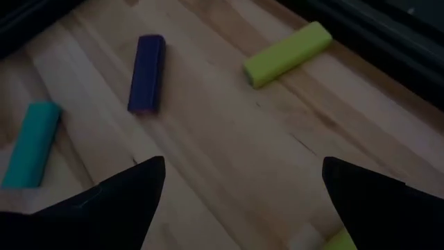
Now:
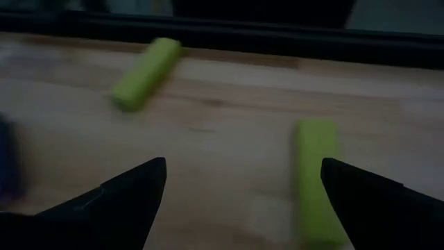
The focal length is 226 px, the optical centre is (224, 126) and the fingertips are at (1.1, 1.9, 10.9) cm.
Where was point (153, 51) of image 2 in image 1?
[302, 37]
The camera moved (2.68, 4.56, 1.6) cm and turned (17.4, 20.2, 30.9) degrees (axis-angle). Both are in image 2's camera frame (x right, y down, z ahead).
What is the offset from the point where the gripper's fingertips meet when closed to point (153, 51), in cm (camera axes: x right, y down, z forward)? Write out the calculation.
Same point in image 1: (302, 37)
Lens distortion: small
With the camera's turn undone = (302, 37) rotated by (-17.4, -20.2, -30.9) degrees = (187, 105)
Parallax in y = 105 − 51 = 54 px
Pixels from centre = 105 − 126 = -21 px
Depth = (focal length × move down − pixels from centre × move ahead) / parallax = (226 × 4.56 − (-21) × 1.6) / 54 = (1030.56 − (-33.6)) / 54 = 1064.16 / 54 = 19.7 cm
Right of the camera = (x − centre x) × depth / focal length = (153 − 224) × 19.7 / 226 = -6.2 cm
Down from the camera = (y − centre y) × depth / focal length = (51 − 126) × 19.7 / 226 = -6.5 cm
Offset = (right, down, depth) − fingertips = (-6.2, -6.5, 19.7) − (1.1, 1.9, 10.9) = (-7.3, -8.4, 8.8) cm
Between the fingers? no
